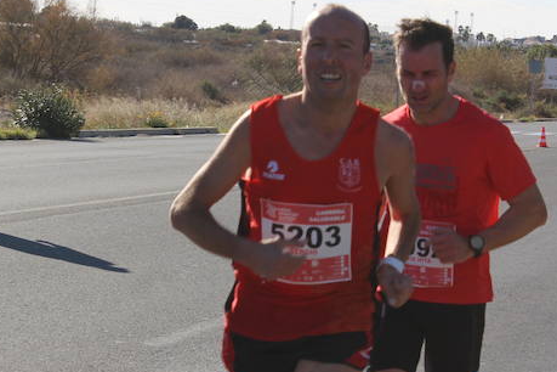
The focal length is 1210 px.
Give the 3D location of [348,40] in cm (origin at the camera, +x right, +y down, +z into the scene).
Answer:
(20, -42, 355)

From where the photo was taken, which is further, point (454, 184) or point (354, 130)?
point (454, 184)

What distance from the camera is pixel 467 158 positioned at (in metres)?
4.42

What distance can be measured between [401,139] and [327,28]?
417 millimetres

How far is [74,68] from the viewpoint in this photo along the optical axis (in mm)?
51962

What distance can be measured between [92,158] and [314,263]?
16.9 m

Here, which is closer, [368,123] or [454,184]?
[368,123]

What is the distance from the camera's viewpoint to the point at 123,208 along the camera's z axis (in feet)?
43.9

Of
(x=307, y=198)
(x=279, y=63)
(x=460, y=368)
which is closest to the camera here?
(x=307, y=198)

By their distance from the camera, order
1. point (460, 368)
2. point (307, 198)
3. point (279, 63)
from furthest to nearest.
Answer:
point (279, 63)
point (460, 368)
point (307, 198)

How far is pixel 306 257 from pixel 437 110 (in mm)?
1165

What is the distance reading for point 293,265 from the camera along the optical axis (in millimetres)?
3307

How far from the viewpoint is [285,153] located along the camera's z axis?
355 cm

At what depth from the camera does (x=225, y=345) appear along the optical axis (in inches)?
149

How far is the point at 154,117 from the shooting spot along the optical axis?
33183 mm

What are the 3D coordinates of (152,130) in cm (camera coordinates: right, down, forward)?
(-320, -140, 3079)

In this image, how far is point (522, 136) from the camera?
3806 cm

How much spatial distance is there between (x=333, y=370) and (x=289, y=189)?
0.54m

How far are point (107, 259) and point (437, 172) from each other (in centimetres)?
599

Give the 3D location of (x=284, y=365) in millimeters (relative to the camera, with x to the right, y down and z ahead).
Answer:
(18, 531, 3581)

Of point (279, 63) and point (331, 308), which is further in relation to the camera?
point (279, 63)

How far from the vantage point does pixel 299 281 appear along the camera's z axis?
3.55m

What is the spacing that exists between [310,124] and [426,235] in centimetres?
96
